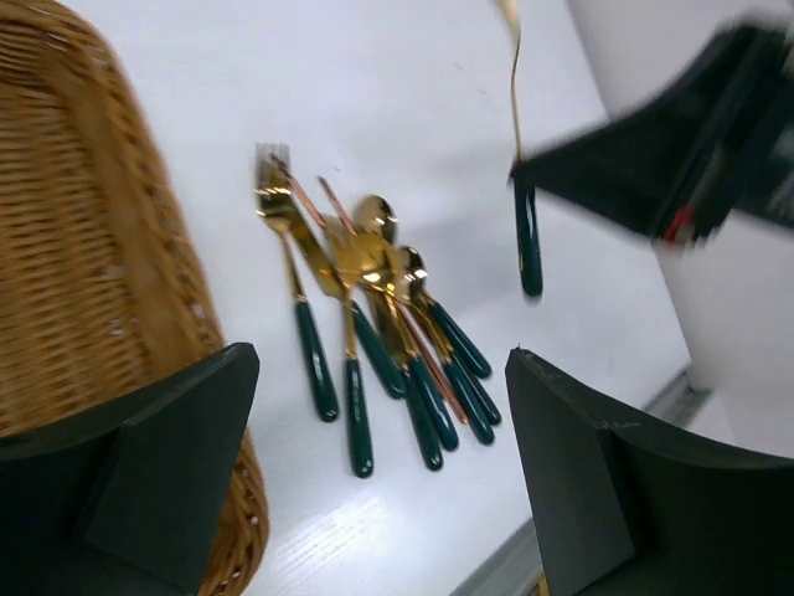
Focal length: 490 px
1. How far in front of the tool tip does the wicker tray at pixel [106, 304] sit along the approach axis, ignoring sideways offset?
7.8 centimeters
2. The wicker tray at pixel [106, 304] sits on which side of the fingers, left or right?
Left
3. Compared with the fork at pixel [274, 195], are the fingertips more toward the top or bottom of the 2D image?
Bottom
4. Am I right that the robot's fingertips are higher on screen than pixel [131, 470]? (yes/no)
Yes
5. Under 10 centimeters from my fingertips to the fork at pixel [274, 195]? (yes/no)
No
